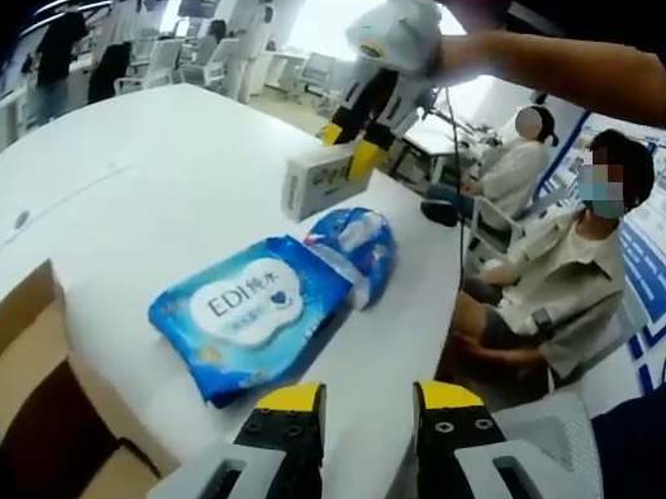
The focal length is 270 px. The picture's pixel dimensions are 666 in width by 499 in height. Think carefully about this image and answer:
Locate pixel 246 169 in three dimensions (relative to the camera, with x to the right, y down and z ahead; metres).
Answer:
(-0.161, -0.146, 0.456)

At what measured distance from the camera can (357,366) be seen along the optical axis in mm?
250

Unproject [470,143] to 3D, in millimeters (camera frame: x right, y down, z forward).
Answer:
(970, -793, 1655)

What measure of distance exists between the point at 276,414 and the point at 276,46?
194.90 inches

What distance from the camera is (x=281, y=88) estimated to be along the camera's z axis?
13.050ft

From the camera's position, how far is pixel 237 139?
0.535 m

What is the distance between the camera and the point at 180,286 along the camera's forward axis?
207 millimetres

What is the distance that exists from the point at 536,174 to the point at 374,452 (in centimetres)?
168.7

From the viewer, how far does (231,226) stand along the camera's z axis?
1.115ft

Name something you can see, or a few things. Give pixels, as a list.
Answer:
- box (44, 407)

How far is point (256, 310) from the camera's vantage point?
0.219 metres

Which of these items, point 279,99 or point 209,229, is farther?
point 279,99

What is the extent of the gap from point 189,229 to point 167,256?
0.052m

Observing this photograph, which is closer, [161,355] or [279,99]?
[161,355]

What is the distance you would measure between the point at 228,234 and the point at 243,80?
3468 millimetres

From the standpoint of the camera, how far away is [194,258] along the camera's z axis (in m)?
0.282

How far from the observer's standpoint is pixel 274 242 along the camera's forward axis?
284 mm

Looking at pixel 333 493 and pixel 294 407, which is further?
pixel 333 493
